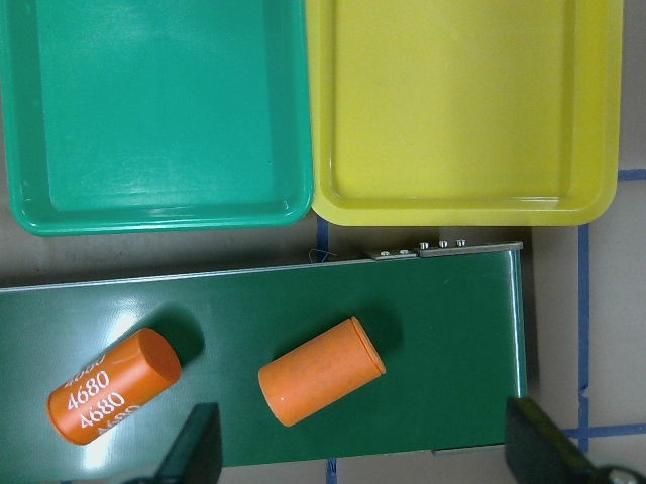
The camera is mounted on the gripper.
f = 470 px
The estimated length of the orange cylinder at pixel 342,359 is 8.6 centimetres.
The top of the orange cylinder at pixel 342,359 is 9.7 centimetres above the work surface.
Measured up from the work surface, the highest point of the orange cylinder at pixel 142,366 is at 9.5 centimetres.
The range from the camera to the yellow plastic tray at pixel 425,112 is 41.1 centimetres.
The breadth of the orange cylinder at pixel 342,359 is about 4.6 centimetres.
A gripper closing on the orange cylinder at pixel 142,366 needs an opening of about 4.6 centimetres.
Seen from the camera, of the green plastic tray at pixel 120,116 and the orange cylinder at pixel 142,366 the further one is the green plastic tray.
